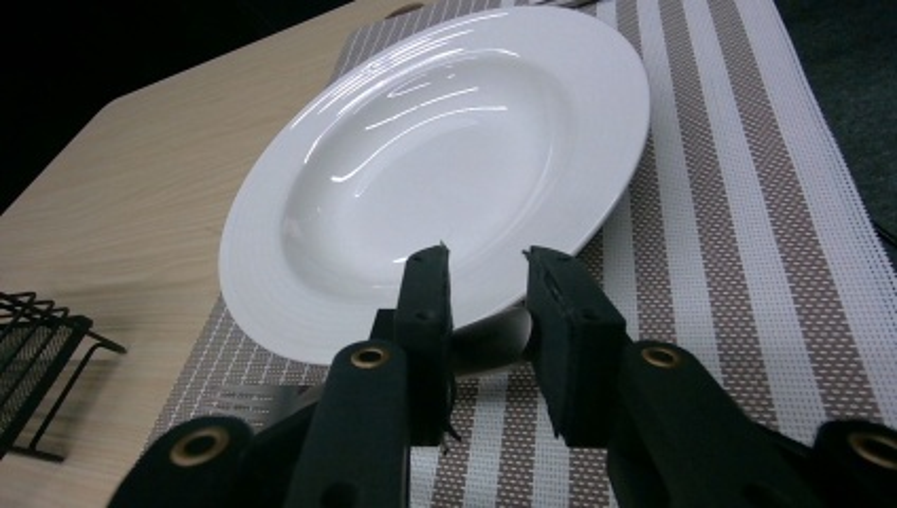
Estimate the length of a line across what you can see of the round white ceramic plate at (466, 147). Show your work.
Real size ≈ 20.0 cm
Opposite edges: (223, 289), (643, 79)
Size in the image = sqrt((643 - 223)^2 + (289 - 79)^2) = 470 px
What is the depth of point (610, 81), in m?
0.187
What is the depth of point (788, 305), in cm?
14.5
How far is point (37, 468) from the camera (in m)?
0.251
